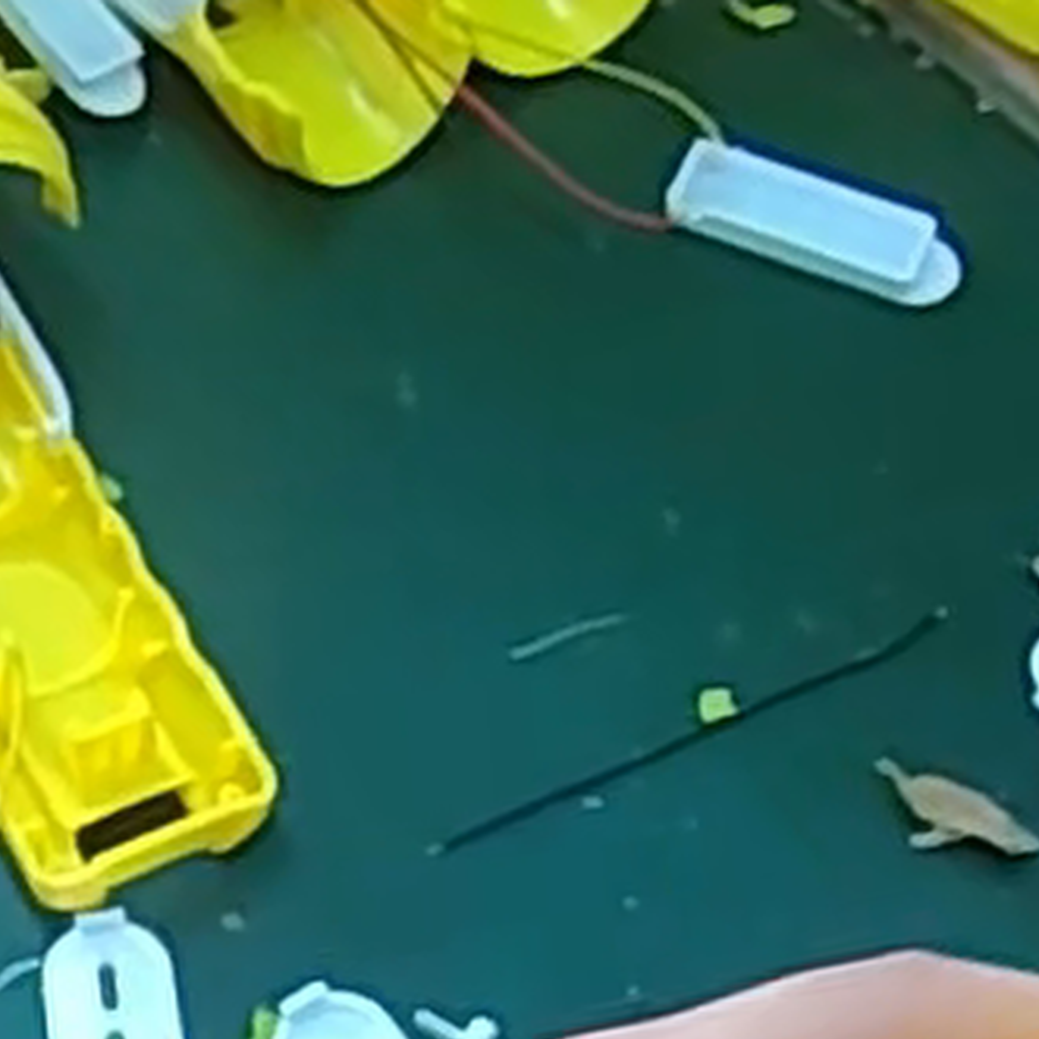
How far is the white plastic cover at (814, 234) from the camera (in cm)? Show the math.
Opposite edges: (673, 175), (962, 275)
Physical size ≈ 6.2 cm
Apparent size = √((962 − 673)² + (275 − 175)²) = 306 px
Focal length ≈ 2390 px
Depth = focal length × physical size / apparent size = 2390 × 6.2 / 306 = 48.4 cm
